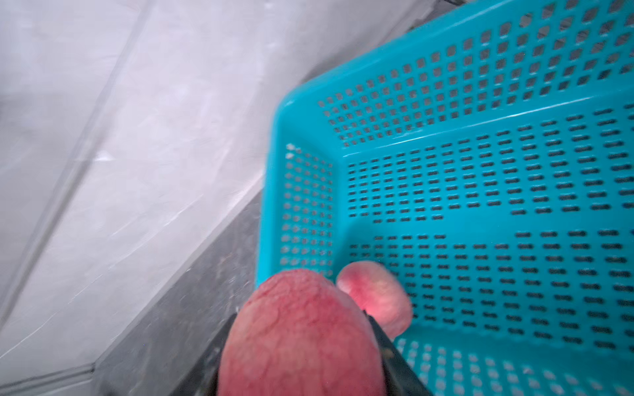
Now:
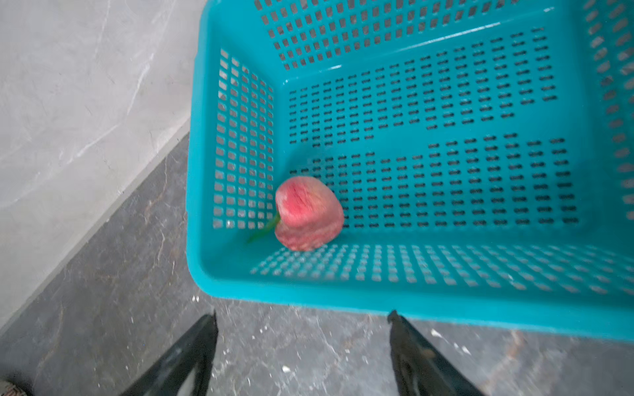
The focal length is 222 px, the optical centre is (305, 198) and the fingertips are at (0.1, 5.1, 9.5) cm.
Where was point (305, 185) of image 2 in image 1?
[369, 279]
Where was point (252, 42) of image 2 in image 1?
[314, 132]
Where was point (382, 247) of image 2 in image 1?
[463, 355]
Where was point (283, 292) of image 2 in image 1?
out of view
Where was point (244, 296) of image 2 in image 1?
out of view
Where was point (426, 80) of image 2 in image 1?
[507, 157]
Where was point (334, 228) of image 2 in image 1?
[402, 326]
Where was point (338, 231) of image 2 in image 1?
[406, 327]
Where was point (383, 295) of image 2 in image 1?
out of view
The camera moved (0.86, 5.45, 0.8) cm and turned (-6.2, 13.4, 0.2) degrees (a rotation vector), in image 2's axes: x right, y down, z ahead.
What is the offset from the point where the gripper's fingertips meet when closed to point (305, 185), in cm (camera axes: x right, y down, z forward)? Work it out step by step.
Match in image 1: (369, 279)
Lens distortion: small, but non-square pixels can throw off triangulation
Depth ~ 19.9 cm
Right of the camera ~ 0.0 cm
Down from the camera ~ -1.0 cm
From the fingertips = (right, down, depth) - fingertips = (0.0, -1.0, 19.9) - (0.1, 5.1, 9.5) = (-0.1, -6.1, 10.4) cm
Between the fingers? no
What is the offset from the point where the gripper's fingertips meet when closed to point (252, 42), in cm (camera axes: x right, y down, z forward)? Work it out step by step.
Match in image 1: (314, 132)
Lens distortion: small, but non-square pixels can throw off triangulation
Depth ~ 23.8 cm
Right of the camera ~ -5.7 cm
Down from the camera ~ -15.6 cm
From the fingertips = (right, down, depth) - fingertips = (-5.7, -15.6, 23.8) - (0.1, 5.1, 9.5) = (-5.8, -20.7, 14.3) cm
Between the fingers? no
